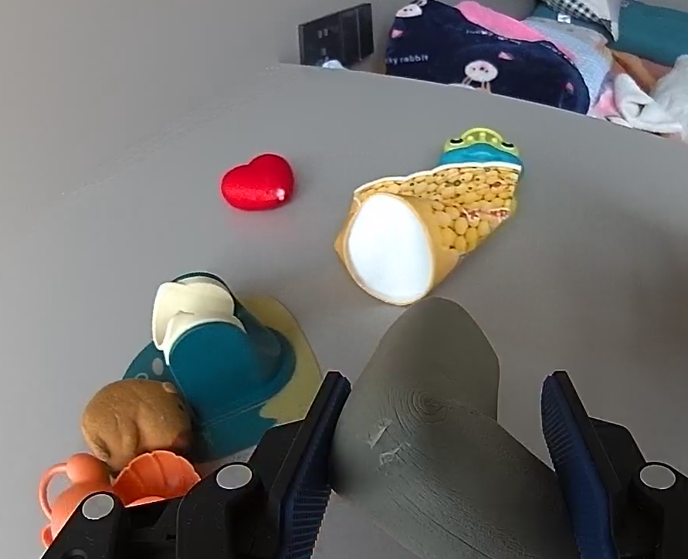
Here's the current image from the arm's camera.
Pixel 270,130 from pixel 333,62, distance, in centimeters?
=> 28.5 cm
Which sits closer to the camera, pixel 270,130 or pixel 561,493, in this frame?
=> pixel 561,493
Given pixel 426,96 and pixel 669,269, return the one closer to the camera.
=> pixel 669,269
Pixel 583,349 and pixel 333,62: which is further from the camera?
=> pixel 333,62
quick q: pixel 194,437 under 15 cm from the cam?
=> no
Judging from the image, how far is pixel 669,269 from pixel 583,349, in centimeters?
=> 9.3 cm
